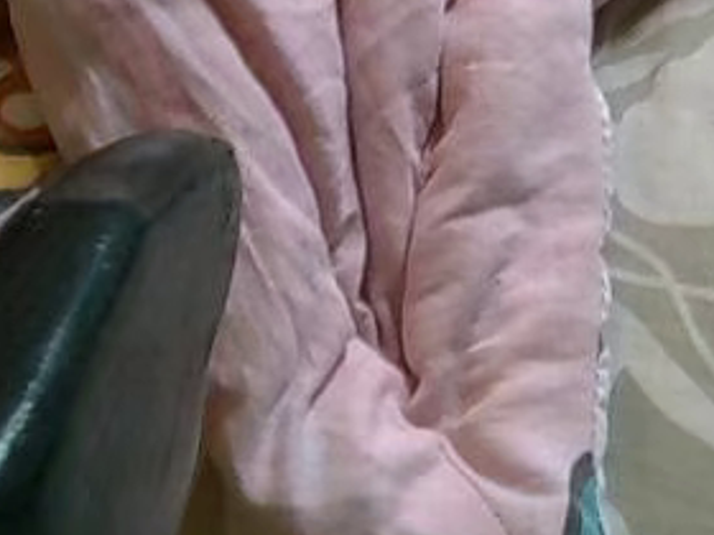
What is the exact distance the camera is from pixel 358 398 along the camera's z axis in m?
0.195

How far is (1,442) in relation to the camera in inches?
2.38

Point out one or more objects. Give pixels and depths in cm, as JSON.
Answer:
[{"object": "folded ridge", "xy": [450, 179], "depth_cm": 21.8}]

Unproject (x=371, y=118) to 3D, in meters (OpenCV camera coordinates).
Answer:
(0.003, -0.032, 0.218)

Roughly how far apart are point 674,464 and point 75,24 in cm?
14.8

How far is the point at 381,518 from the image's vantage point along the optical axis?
18.4 centimetres

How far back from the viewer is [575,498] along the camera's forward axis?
0.196 m

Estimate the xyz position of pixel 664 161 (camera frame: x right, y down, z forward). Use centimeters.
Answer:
(7.7, -2.6, 25.1)

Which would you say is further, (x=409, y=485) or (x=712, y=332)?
(x=712, y=332)

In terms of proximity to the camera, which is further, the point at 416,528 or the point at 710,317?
the point at 710,317

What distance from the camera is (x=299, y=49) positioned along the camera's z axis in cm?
20.6

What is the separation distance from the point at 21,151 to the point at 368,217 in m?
0.068

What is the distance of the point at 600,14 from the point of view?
283mm

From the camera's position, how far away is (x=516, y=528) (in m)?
0.188

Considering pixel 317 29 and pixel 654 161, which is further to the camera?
pixel 654 161

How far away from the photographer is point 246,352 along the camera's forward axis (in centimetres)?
18.7

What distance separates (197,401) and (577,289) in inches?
5.39

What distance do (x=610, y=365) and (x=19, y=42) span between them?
13.9cm
